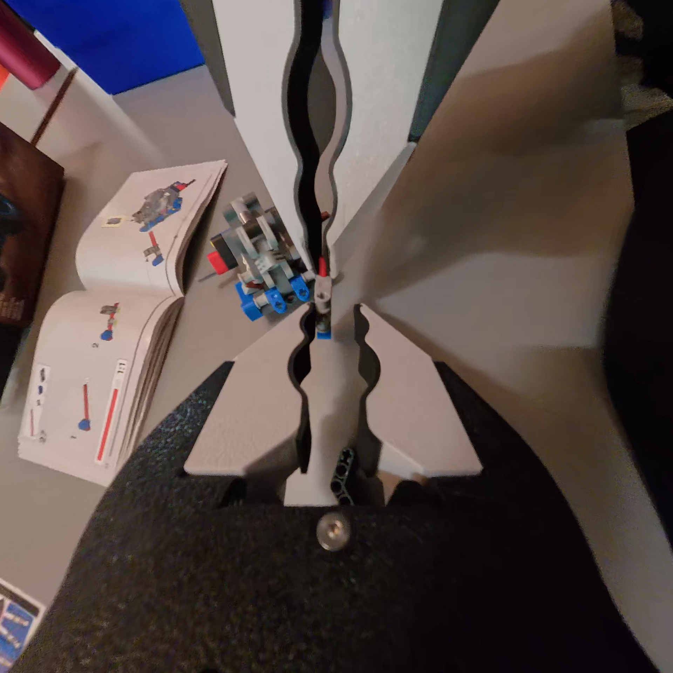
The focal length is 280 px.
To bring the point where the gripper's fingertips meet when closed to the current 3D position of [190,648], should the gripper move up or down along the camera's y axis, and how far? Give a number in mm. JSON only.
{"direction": "down", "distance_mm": 56}

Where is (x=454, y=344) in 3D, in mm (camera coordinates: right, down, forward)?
(65, 5, 156)

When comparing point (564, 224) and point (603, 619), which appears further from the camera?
point (564, 224)

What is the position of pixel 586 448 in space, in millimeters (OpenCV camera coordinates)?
(113, 51, 127)

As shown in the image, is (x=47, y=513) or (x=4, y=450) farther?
(x=4, y=450)

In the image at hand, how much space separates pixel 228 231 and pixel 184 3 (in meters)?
0.115

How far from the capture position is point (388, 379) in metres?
0.089

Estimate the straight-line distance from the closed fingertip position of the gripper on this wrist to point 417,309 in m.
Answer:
0.050

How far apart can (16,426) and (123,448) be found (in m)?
0.115

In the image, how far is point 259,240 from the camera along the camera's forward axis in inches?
5.92

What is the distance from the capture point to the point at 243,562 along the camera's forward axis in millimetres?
46

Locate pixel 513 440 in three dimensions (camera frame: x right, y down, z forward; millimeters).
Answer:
(44, 26, 70)

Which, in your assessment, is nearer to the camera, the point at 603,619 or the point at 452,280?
the point at 603,619

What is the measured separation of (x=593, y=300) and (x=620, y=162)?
8.8 cm

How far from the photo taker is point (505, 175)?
177 mm

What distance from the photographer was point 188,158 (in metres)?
0.266

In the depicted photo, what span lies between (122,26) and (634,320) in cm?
47.2

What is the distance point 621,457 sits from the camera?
0.405ft

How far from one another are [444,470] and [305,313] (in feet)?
0.265

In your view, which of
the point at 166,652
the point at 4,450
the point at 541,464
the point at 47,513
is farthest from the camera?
the point at 4,450

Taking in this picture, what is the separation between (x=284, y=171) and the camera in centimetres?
10.1

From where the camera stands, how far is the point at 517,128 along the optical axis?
0.185 m

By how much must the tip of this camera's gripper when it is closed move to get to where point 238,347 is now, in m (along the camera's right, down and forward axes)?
(-0.066, 0.022, 0.038)

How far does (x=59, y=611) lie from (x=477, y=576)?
0.213 feet

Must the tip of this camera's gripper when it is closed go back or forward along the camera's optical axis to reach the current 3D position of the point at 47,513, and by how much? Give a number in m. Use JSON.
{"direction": "forward", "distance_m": 0.037}

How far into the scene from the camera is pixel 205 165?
0.837 feet

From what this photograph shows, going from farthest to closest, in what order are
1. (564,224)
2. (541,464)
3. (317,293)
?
(564,224) > (317,293) > (541,464)
